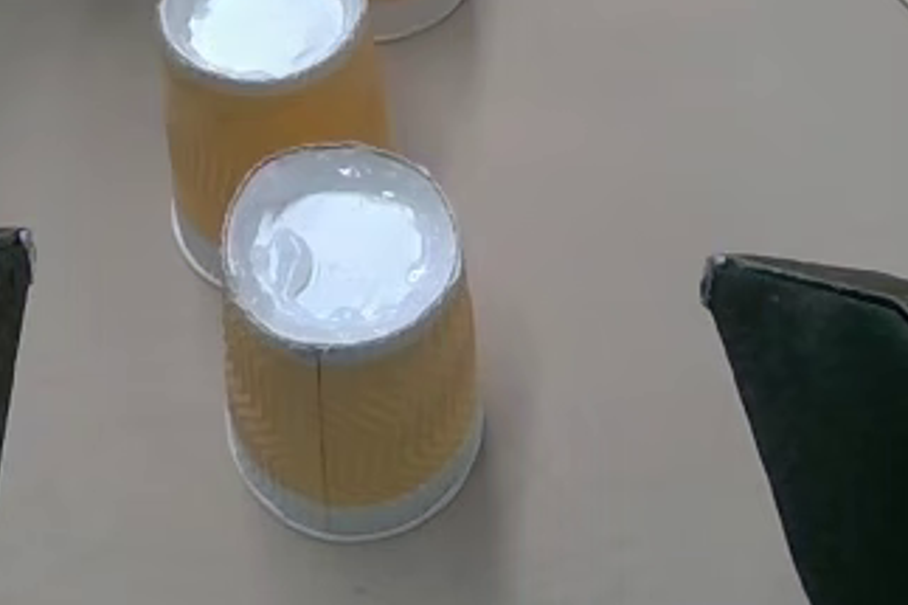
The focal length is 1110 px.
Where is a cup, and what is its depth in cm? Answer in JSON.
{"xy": [352, 409], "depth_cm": 23.8}
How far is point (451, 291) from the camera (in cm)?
23.0
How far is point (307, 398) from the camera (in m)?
0.24
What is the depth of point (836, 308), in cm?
8.1
